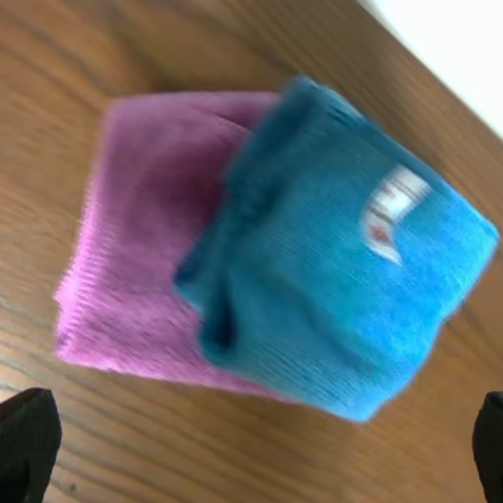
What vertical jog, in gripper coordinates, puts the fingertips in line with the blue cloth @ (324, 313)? Move the gripper 1.2 inches down.
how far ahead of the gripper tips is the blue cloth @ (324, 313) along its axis Around 3.2 inches to go.
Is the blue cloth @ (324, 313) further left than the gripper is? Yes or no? no
